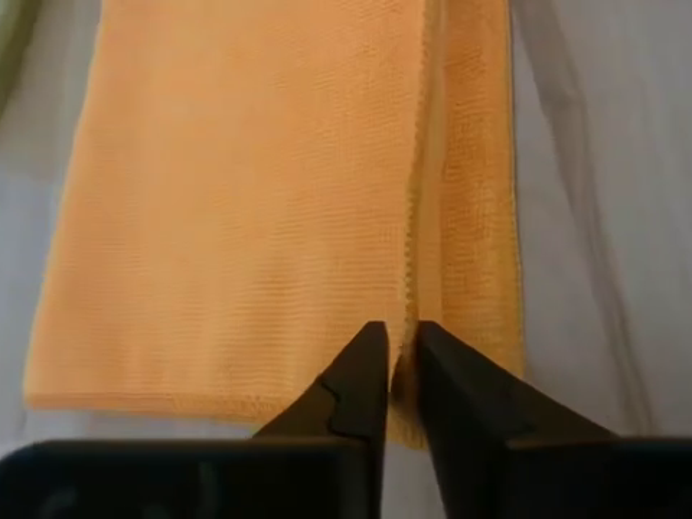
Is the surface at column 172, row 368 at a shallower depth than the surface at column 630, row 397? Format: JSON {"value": false}
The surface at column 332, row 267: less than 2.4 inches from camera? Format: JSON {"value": false}
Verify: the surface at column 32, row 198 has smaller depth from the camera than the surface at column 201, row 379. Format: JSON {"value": false}
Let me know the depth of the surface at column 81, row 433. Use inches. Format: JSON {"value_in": 7.4}
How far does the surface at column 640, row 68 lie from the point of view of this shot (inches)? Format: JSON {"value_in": 4.4}
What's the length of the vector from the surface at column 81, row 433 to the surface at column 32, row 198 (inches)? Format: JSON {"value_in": 5.4}
